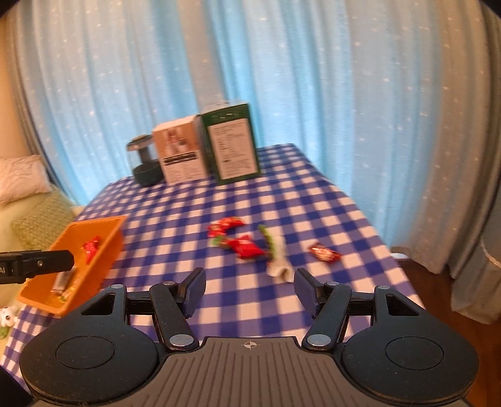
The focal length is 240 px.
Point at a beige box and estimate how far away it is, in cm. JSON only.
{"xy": [176, 139], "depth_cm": 63.0}
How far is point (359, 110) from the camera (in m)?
0.728
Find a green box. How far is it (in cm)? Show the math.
Position in the image: (230, 143)
Edges: (206, 148), (254, 139)
Size in the image = √((254 - 206)² + (148 - 139)²) = 49 px
Actual size ≈ 12.6 cm
Depth = focal length · actual size / size in the image = 240 · 12.6 / 49 = 61.7 cm
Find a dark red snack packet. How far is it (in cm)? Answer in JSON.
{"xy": [319, 250], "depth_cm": 35.3}
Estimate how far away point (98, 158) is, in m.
1.070
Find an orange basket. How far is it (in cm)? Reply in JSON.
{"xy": [87, 277], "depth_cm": 32.9}
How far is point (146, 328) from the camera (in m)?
0.295
